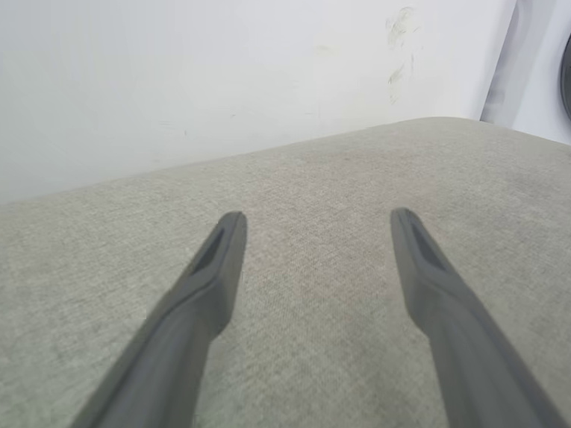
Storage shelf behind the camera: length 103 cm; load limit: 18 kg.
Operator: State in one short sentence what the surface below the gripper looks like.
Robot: It is a plain grey surface with a fine speckled texture.
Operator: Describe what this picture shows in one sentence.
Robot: Two grey gripper fingers reach over a bare, speckled grey surface, with a scuffed white wall behind it and part of a dark curved object at the right edge.
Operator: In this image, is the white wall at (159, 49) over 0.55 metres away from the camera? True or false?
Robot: false
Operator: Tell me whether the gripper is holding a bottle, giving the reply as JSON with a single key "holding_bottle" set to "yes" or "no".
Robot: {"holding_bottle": "no"}
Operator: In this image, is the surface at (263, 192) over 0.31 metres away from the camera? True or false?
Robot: false
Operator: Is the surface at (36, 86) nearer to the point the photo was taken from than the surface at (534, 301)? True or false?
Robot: false
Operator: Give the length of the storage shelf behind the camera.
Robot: 103 cm
